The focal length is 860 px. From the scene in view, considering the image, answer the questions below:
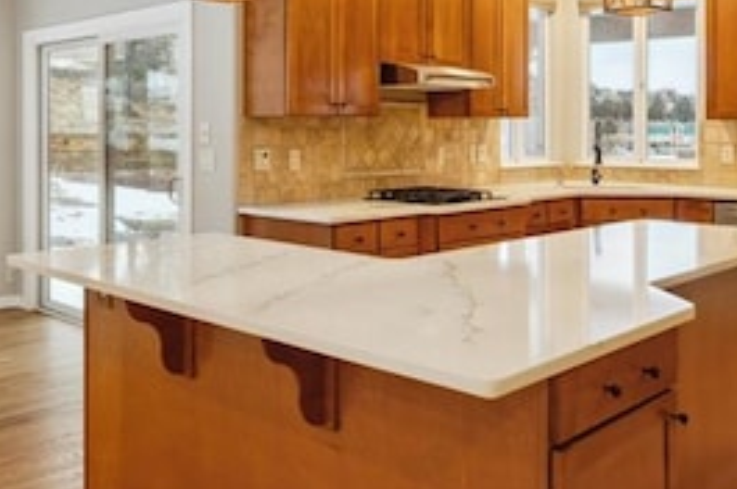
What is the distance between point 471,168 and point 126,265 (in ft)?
13.8

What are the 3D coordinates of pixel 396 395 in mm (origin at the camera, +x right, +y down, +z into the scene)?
(48, 336, 2049)

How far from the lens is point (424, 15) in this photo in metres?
5.13

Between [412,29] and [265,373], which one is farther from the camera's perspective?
[412,29]

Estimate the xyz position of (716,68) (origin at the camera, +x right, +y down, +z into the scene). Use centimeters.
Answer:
(225, -120, 606)

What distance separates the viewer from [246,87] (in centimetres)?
444

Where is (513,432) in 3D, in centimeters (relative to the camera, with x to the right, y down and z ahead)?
(27, 36, 184)

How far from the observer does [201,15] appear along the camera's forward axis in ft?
14.8

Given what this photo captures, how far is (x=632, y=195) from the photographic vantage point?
6054 mm

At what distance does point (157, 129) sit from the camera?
16.3 ft

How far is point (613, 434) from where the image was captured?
2045 mm

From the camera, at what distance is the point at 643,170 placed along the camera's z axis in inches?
269

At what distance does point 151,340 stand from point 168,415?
0.23 metres

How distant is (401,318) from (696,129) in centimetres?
525

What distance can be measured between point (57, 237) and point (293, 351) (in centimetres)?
418

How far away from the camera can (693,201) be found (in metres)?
5.83

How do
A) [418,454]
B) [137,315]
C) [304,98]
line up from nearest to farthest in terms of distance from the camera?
[418,454] → [137,315] → [304,98]

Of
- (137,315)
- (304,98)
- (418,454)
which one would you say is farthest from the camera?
(304,98)

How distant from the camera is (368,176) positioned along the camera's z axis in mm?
5451

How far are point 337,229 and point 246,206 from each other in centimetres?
54

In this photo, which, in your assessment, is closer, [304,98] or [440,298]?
[440,298]

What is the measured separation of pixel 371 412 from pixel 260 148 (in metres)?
2.76
